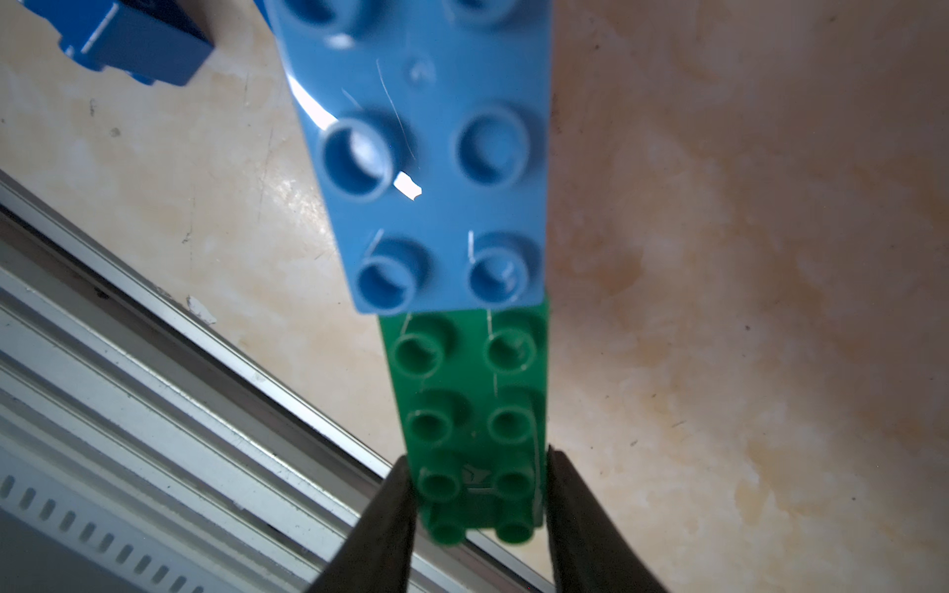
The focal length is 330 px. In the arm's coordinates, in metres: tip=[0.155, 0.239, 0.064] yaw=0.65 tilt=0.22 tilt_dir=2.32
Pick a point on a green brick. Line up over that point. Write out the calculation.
Green brick: pixel (466, 359)
Spot straight below the gripper: (480, 481)
Gap right in the picture ≈ -0.003 m
Gap up in the picture ≈ 0.041 m
Picture right, in the arm's axes = (cos(yaw), sin(yaw)) = (cos(0.65), sin(0.65)) = (0.796, 0.605)
Picture up, in the arm's axes = (-sin(yaw), cos(yaw)) = (-0.605, 0.796)
Move = gap right * picture right + gap up * picture up = -0.003 * (0.796, 0.605) + 0.041 * (-0.605, 0.796) = (-0.027, 0.031) m
Target = tip + move = (0.155, 0.239) + (-0.027, 0.031) = (0.128, 0.270) m
Length of the move = sqrt((-0.027)^2 + 0.031^2) = 0.041 m
Lined up before moving (within 0.02 m)? 0.041 >= 0.02, so no
